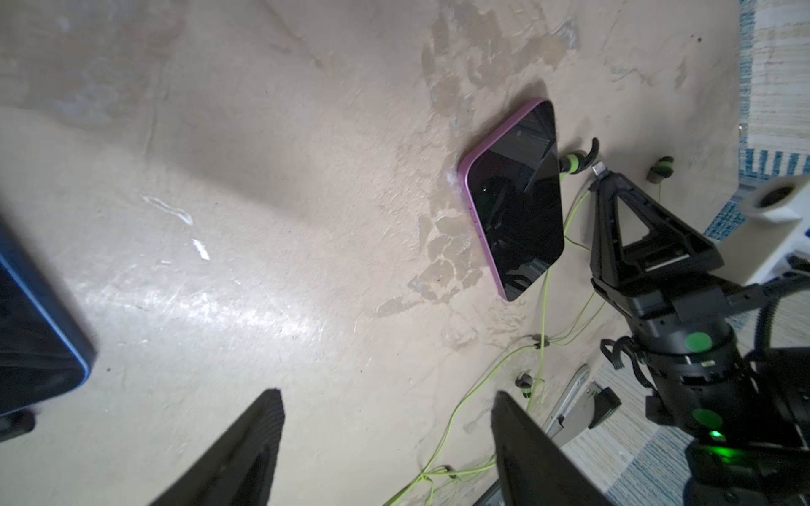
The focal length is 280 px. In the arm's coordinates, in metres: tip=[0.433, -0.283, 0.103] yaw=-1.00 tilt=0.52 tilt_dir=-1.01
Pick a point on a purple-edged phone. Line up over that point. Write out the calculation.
Purple-edged phone: pixel (510, 169)
Where the gripper would land: (321, 284)
Gap right in the picture ≈ 0.123 m
Gap up in the picture ≈ 0.047 m
Picture right, in the arm's axes = (cos(yaw), sin(yaw)) = (cos(-1.00), sin(-1.00)) = (0.540, -0.841)
Picture up, in the arm's axes = (-sin(yaw), cos(yaw)) = (0.841, 0.540)
Move = gap right · picture right + gap up · picture up = 0.123 · (0.540, -0.841) + 0.047 · (0.841, 0.540) = (0.106, -0.078) m
New position = tip + move = (0.433, -0.283) + (0.106, -0.078) = (0.539, -0.361) m
Distance to move = √(0.106² + (-0.078)²) = 0.132 m
Lined up to begin with (within 0.02 m)? 0.132 ≥ 0.02, so no
